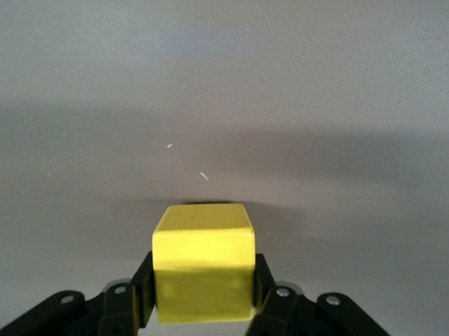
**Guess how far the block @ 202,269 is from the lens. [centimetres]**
I'd estimate 13.5 centimetres.

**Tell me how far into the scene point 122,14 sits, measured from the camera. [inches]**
Roughly 6.3 inches.

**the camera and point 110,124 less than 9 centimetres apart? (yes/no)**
No

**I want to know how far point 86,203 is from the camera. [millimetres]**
It's about 195 millimetres away.

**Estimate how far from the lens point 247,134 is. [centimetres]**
About 17.5 centimetres.

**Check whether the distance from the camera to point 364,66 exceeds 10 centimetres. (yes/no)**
Yes

